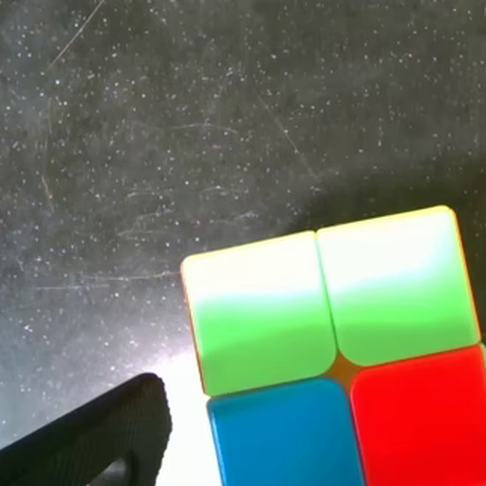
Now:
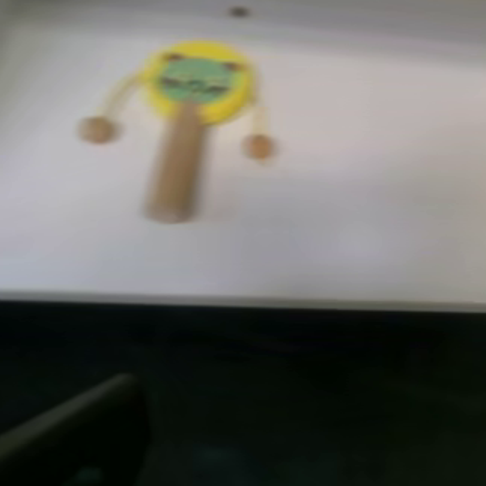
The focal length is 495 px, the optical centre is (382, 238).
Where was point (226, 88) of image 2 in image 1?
out of view
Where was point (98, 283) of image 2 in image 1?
out of view
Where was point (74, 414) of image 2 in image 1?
on the gripper
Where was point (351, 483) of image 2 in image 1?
out of view
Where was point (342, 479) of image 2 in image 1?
out of view
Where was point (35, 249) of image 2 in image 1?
out of view
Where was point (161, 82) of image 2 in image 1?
out of view
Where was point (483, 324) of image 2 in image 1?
out of view
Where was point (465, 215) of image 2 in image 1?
out of view
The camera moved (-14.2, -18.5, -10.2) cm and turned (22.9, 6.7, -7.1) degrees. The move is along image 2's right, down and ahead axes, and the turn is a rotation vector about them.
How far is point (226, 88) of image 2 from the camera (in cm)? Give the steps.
In image 1: out of view, so can't triangulate
Depth by eye ≈ 23.3 cm
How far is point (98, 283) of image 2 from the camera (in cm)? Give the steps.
In image 1: out of view, so can't triangulate
Depth by eye ≈ 19.1 cm
